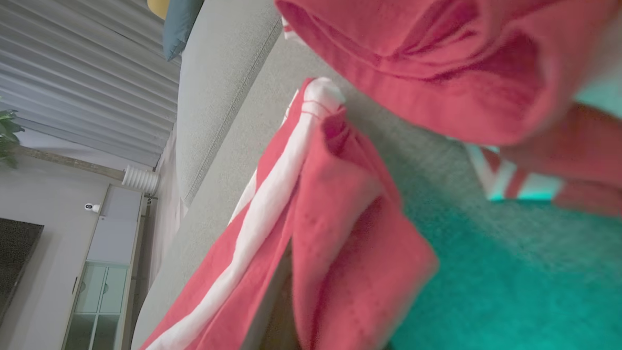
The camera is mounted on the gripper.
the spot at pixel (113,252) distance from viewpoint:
216.7 cm.
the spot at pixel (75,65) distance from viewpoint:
292.3 cm.
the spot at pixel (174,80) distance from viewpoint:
335.0 cm.
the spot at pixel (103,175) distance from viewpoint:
307.0 cm.
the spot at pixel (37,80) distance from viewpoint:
286.3 cm.
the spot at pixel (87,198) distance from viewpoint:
277.0 cm.
